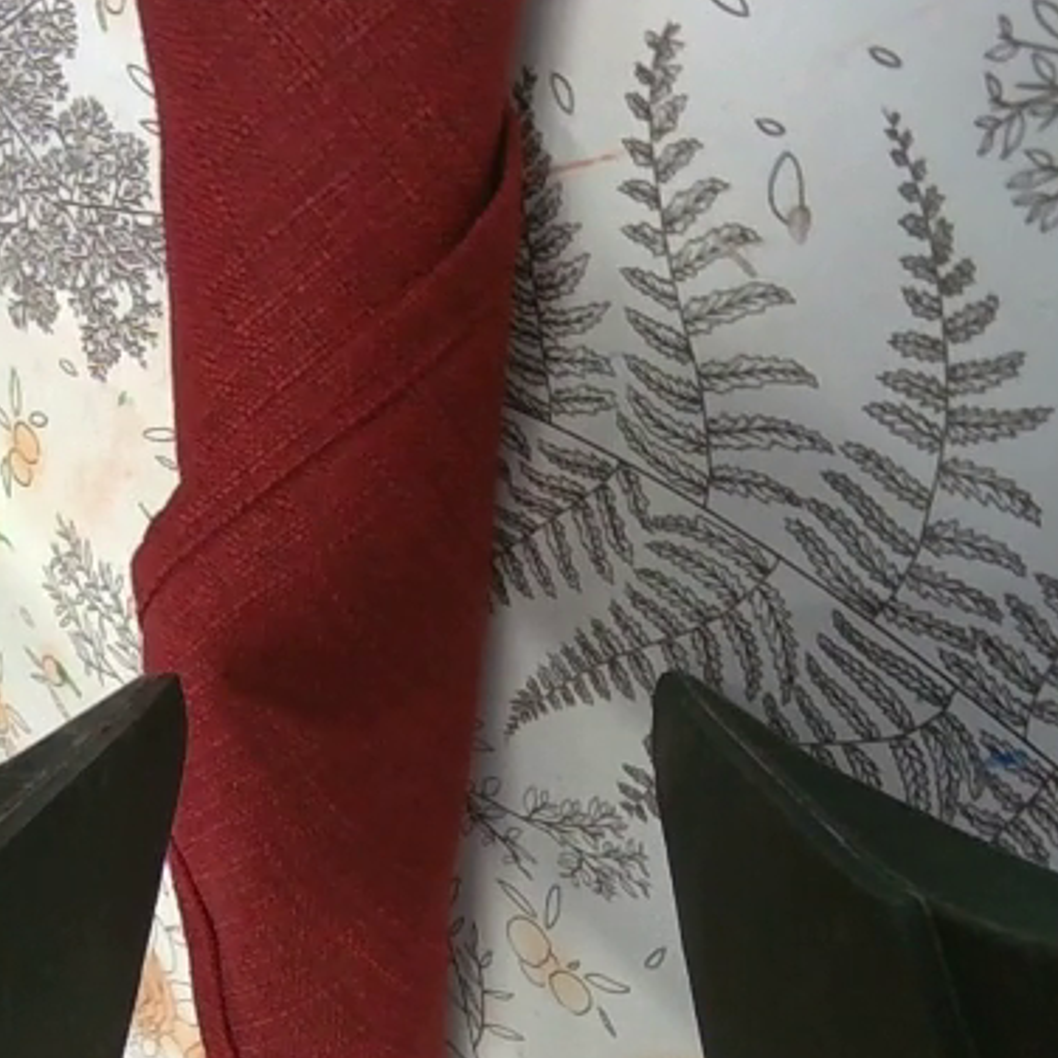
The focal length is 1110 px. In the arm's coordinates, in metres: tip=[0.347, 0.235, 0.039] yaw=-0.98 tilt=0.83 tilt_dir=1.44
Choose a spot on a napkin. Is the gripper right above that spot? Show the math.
Napkin: at (327, 9)
Going straight down, the gripper lands at: (485, 658)
Error right in the image ≈ -0.011 m
Error up in the image ≈ 0.084 m
Image right, in the arm's axes = (cos(yaw), sin(yaw)) = (cos(-0.98), sin(-0.98)) = (0.557, -0.830)
Image up, in the arm's axes = (-sin(yaw), cos(yaw)) = (0.830, 0.557)
Move = error right × image right + error up × image up = -0.011 × (0.557, -0.830) + 0.084 × (0.830, 0.557) = (0.064, 0.056) m
Target = tip + move = (0.347, 0.235) + (0.064, 0.056) = (0.411, 0.291) m
Length of the move = √(0.064² + 0.056²) = 0.085 m
Lined up (within 0.02 m)? 0.085 ≥ 0.02, so no
